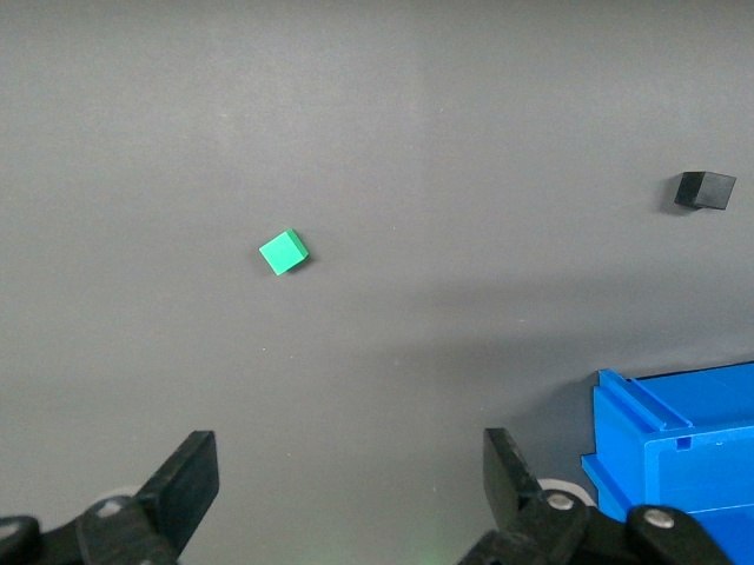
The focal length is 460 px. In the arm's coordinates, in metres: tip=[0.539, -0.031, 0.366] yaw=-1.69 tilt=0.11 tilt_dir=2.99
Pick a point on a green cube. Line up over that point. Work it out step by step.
Green cube: at (283, 251)
Going straight down, the gripper lands at: (372, 278)
Offset right in the picture ≈ -0.094 m
Offset up in the picture ≈ 0.036 m
Picture right, in the arm's axes = (cos(yaw), sin(yaw)) = (cos(-1.69), sin(-1.69)) = (-0.119, -0.993)
Picture up, in the arm's axes = (-sin(yaw), cos(yaw)) = (0.993, -0.119)
Move = offset right · picture right + offset up · picture up = -0.094 · (-0.119, -0.993) + 0.036 · (0.993, -0.119) = (0.047, 0.089) m
Target = tip + move = (0.539, -0.031) + (0.047, 0.089) = (0.586, 0.058) m
Distance to move = √(0.047² + 0.089²) = 0.101 m
Lined up already (within 0.02 m)? 0.101 ≥ 0.02, so no
